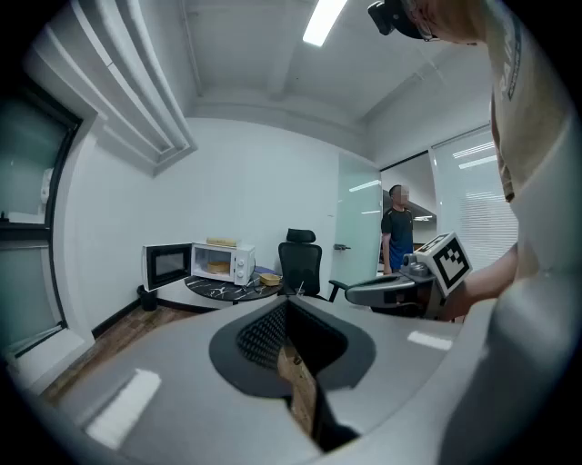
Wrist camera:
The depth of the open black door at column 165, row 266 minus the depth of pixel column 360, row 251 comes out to -130 cm.
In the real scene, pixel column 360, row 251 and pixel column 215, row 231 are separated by 196 cm, point to point.
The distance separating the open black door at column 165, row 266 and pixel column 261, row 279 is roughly 64 cm.
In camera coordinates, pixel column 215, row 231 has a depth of 141 cm.
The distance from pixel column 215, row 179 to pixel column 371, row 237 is 231 cm.
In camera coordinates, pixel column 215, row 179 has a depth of 140 cm.
